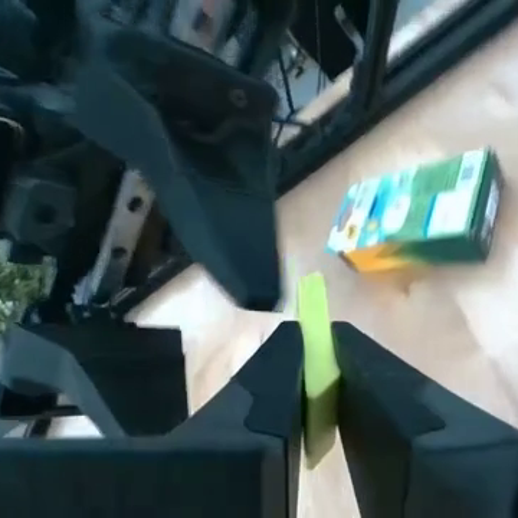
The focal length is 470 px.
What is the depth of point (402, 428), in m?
0.062
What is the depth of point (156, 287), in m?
0.603
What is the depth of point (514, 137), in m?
0.338
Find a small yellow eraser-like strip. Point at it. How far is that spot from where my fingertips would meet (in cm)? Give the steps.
Where the fingertips would meet: at (318, 344), depth: about 11.0 cm
Small yellow eraser-like strip: at (321, 367), depth: about 9.1 cm
Forward = object depth - fingertip depth = 9.1 - 11.0 = -1.9 cm
Right of the fingertips: about -0.1 cm
Down from the fingertips: about 0.1 cm
Straight-line distance = sqrt(forward^2 + right^2 + down^2) = sqrt((-1.9)^2 + (-0.1)^2 + 0.1^2) = 1.9 cm
